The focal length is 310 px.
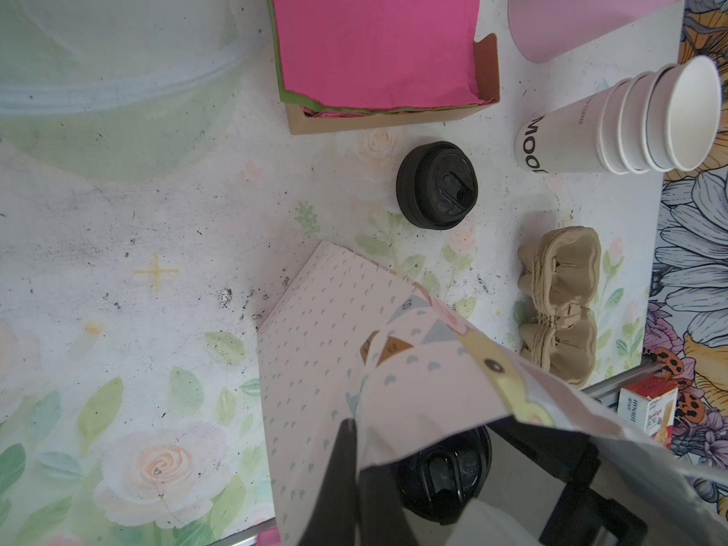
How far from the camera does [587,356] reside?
446 mm

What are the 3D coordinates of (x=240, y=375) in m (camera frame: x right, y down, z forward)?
(-0.123, 0.095, 0.305)

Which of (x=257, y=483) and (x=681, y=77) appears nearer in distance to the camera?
(x=681, y=77)

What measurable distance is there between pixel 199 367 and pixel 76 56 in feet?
0.823

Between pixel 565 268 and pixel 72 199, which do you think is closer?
pixel 72 199

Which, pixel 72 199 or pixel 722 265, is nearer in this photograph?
pixel 72 199

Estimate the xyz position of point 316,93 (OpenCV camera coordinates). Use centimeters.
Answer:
(-3.7, -13.3, 23.7)

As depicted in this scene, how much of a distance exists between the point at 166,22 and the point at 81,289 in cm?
21.1

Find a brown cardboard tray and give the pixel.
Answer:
(381, 122)

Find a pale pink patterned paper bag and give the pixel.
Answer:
[311, 341]

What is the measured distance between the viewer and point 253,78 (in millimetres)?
268

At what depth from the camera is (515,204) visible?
0.422 m

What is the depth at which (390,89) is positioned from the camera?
277 millimetres

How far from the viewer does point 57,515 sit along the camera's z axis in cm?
26.2

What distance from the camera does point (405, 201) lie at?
0.335 meters

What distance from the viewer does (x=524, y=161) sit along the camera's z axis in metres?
0.402

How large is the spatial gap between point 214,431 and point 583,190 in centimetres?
58.3

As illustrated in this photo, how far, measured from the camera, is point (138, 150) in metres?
0.243

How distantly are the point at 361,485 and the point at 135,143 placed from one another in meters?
0.289
